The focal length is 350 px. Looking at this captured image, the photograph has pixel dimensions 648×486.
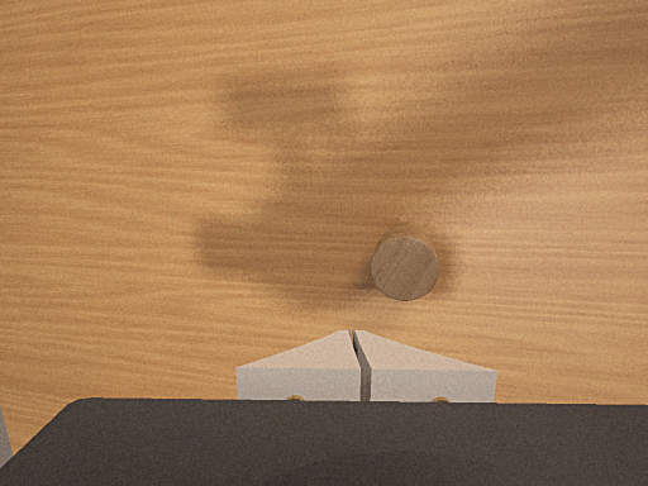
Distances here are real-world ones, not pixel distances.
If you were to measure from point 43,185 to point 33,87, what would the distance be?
2.64 inches

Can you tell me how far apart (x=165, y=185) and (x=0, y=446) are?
7.028ft

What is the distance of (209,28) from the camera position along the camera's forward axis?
0.673ft

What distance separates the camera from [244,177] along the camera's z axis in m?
0.22

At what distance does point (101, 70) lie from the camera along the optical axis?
22.8 cm

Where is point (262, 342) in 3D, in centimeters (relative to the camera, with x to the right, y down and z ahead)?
(-4.3, 6.9, 24.4)

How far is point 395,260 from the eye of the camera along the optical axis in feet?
0.57

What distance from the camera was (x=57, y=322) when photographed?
11.29 inches

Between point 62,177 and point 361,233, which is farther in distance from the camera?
point 62,177

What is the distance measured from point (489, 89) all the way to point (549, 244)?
88 mm

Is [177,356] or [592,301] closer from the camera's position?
[592,301]

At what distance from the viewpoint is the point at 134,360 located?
27.6cm

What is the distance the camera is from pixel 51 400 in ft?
1.01

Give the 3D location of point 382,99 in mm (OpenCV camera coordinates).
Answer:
(32, -78, 191)

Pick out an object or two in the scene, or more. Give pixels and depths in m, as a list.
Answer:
- cylinder (404, 263): 0.175 m

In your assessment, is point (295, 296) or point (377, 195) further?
point (295, 296)

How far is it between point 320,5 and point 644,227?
0.20m

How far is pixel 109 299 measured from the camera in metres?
0.27
